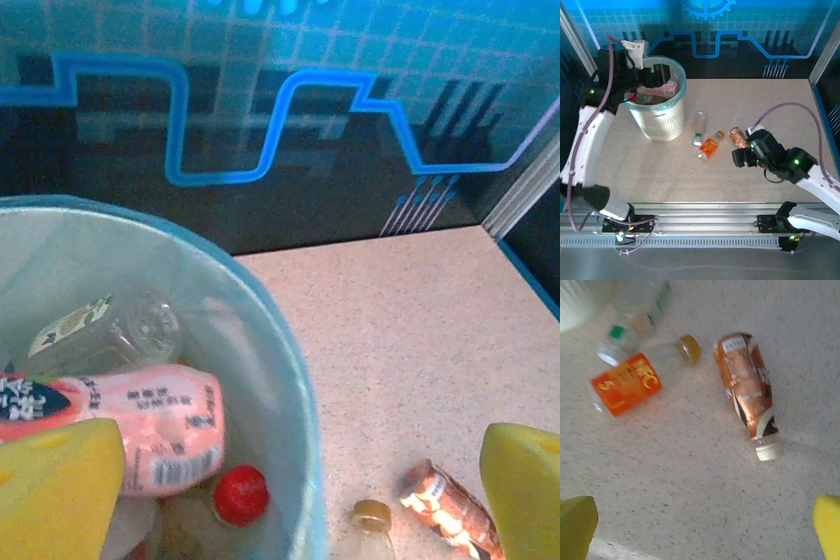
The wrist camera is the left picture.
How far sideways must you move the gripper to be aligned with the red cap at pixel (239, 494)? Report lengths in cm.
Left: 3.4 cm
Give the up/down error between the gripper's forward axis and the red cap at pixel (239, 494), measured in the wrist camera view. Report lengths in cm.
Down: 15.0 cm
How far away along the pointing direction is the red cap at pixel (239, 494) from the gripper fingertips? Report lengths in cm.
Around 10.4 cm
